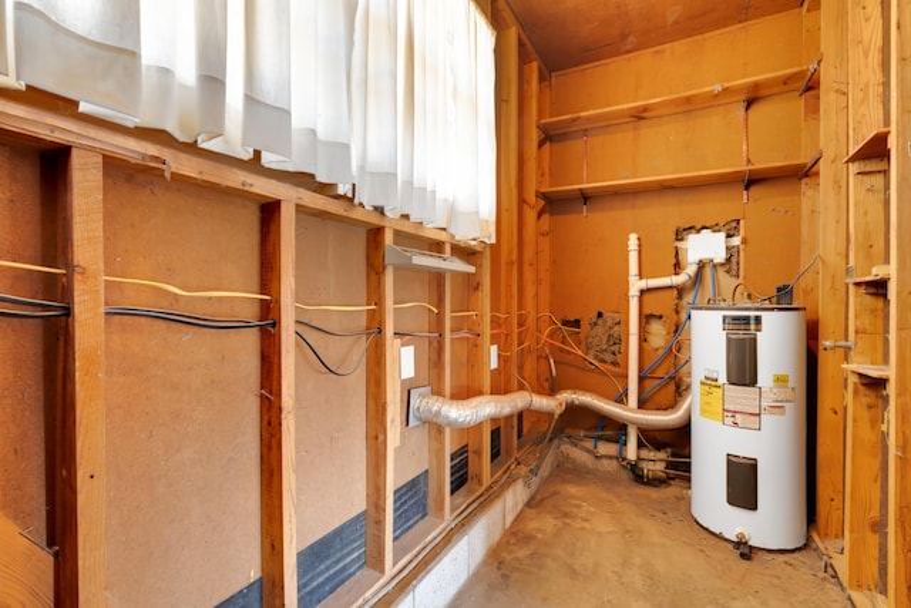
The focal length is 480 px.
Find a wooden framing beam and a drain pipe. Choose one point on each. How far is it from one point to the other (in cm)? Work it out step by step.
Wooden framing beam: pixel (508, 224), depth ≈ 255.7 cm
Drain pipe: pixel (635, 332), depth ≈ 276.5 cm
Gap in the image plane ≈ 95.1 cm
Depth gap = 276.5 - 255.7 = 20.8 cm
Total distance = √(gap in the image plane² + depth gap²) = √(95.1² + 20.8²) = 97.3 cm
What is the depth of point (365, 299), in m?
1.654
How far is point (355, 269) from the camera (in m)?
1.619
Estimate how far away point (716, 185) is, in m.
2.681
